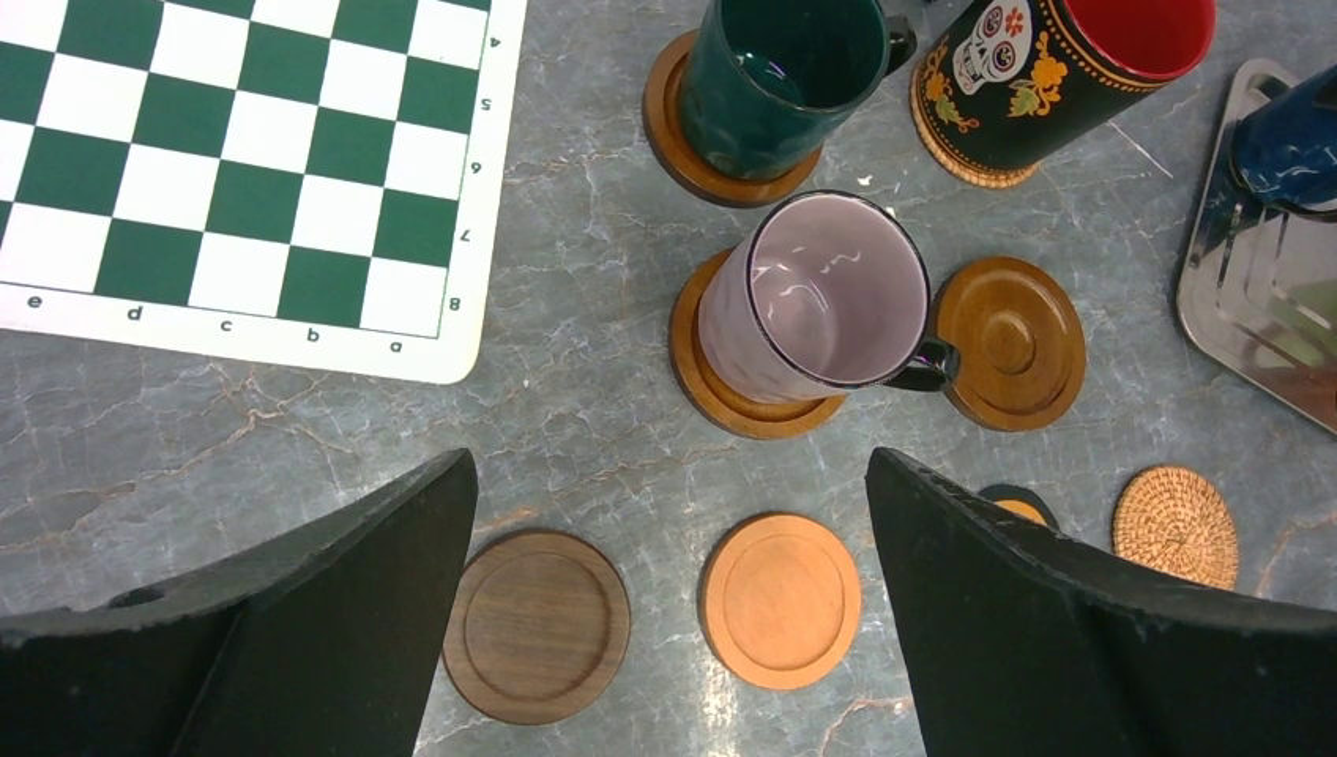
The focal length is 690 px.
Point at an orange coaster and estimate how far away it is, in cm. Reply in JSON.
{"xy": [782, 595], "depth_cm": 36.0}
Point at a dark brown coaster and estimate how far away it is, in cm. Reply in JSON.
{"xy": [735, 193], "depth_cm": 38.3}
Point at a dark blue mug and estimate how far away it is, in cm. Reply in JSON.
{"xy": [1284, 149], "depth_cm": 47.4}
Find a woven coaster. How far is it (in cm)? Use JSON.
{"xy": [1176, 536], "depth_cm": 43.5}
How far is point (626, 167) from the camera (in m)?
0.380
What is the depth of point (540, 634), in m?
0.325
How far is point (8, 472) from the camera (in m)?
0.285
